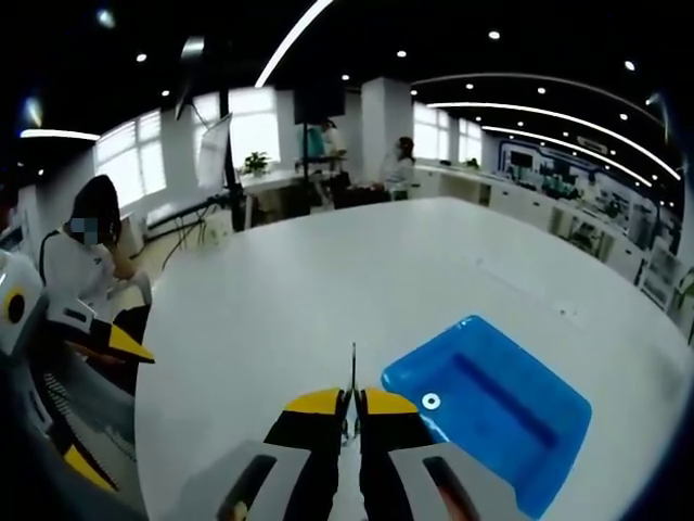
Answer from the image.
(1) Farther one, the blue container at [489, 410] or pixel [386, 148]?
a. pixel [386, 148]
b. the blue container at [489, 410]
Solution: a
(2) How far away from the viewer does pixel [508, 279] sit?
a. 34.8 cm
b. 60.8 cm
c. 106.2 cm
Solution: a
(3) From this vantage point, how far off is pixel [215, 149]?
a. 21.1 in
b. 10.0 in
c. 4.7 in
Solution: a
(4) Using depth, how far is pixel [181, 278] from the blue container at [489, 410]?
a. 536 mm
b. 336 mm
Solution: a
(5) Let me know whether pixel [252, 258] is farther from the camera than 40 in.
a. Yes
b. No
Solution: b
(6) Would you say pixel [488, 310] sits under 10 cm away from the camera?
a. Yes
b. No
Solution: b
